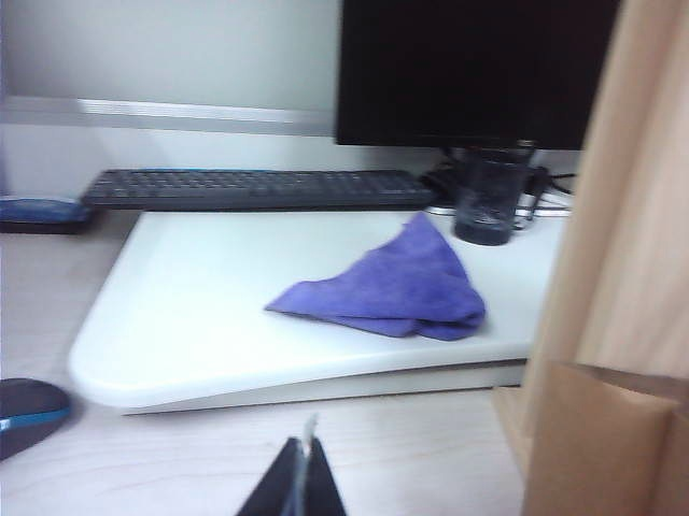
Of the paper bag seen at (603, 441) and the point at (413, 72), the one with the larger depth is the point at (413, 72).
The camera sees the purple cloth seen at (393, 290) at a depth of 38 centimeters.
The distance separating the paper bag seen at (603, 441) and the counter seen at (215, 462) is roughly 23 centimeters.
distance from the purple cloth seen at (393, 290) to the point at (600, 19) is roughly 51 centimeters
